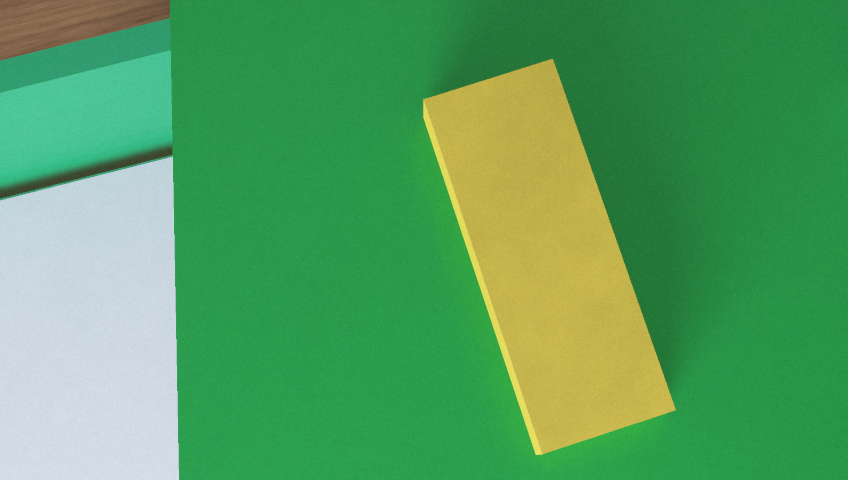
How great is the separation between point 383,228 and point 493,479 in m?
0.11

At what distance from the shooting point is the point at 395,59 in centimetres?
59.2

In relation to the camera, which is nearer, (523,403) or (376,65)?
(523,403)

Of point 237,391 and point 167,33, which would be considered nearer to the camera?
point 237,391

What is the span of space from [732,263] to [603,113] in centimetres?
8.0

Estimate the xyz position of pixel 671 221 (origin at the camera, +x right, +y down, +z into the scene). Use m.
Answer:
(0.101, -0.008, 0.582)

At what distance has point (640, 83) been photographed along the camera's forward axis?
1.939 feet

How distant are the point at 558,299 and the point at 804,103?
13.8 cm

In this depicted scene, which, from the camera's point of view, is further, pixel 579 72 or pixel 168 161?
pixel 168 161

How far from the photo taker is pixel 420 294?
57.7 centimetres

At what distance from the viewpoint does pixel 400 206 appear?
582 mm

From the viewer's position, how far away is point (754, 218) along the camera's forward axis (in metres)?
0.58

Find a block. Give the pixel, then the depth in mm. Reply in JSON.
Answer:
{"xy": [546, 257], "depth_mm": 550}

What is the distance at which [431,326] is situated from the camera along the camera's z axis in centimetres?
57.5

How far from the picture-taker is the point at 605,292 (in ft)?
1.80

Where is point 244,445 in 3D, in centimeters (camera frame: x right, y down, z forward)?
(-7.1, 8.1, 56.7)

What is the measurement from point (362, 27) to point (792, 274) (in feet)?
0.67

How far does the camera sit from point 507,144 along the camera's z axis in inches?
21.92
